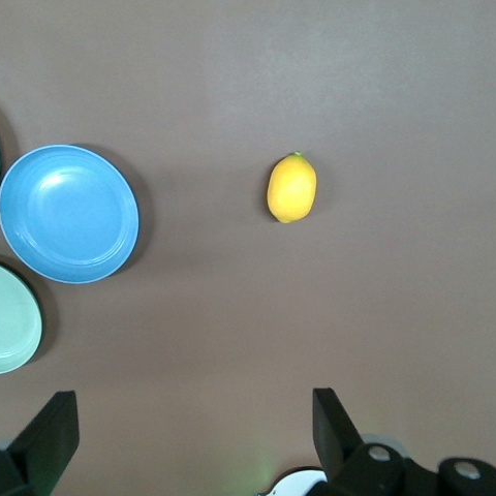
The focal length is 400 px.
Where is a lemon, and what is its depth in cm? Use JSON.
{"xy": [292, 185], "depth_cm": 49.5}
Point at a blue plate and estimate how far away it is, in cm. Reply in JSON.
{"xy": [67, 206], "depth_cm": 57.0}
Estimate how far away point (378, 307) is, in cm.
60.2
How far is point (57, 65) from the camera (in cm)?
52.1
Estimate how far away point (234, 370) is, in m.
0.644
